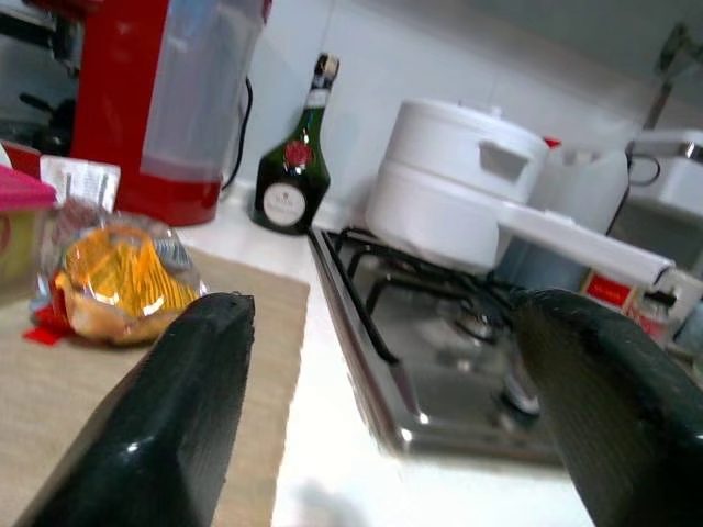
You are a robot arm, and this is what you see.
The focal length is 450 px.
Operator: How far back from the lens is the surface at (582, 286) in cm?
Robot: The surface at (582, 286) has a depth from the camera of 62.2 centimetres.
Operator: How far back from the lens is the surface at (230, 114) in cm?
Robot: The camera sees the surface at (230, 114) at a depth of 49.9 centimetres.
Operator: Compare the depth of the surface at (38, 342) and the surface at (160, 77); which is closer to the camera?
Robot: In this photo, of the surface at (38, 342) and the surface at (160, 77), the one closer to the camera is the surface at (38, 342).
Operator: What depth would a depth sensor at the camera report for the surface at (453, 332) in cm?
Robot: The distance between the lens and the surface at (453, 332) is 41.0 centimetres.
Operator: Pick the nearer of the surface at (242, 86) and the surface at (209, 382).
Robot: For the surface at (242, 86) versus the surface at (209, 382), closer to the camera is the surface at (209, 382).
